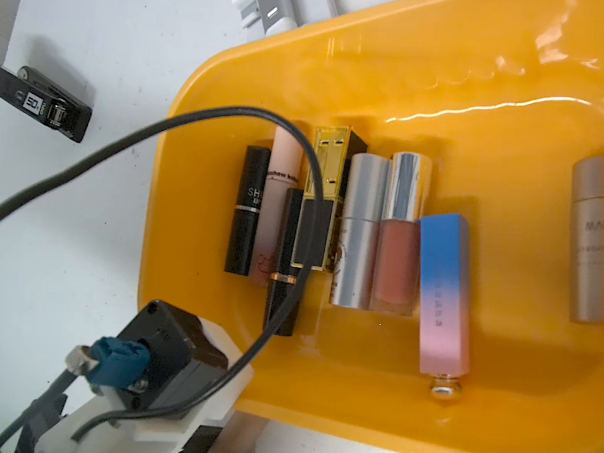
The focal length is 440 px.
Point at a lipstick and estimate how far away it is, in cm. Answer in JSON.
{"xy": [443, 231], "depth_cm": 20.2}
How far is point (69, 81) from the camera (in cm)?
42.6
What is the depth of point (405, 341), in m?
0.228
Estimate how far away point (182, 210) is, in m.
0.248
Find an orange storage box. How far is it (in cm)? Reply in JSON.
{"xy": [530, 68], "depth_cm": 19.4}
